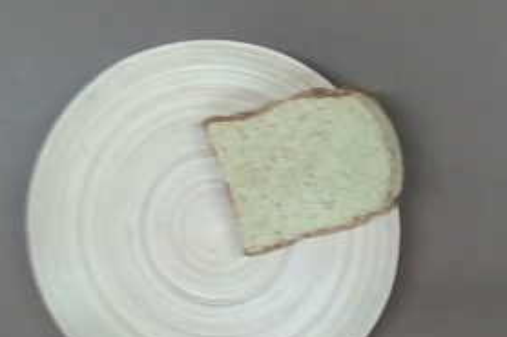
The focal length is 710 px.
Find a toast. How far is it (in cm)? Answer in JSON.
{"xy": [307, 172], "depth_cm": 55.0}
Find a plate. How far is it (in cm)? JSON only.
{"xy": [159, 268], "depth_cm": 60.0}
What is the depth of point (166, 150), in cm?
58.1
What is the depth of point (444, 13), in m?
0.579
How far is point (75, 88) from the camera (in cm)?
60.1
